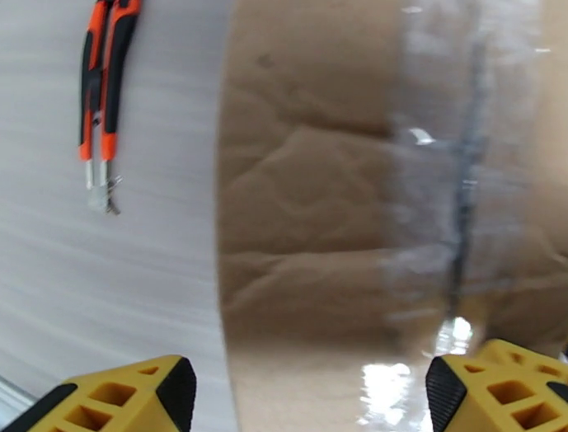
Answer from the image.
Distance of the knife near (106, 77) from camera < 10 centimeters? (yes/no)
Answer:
No
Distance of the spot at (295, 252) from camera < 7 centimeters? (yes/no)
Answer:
No
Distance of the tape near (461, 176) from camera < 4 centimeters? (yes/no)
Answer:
No
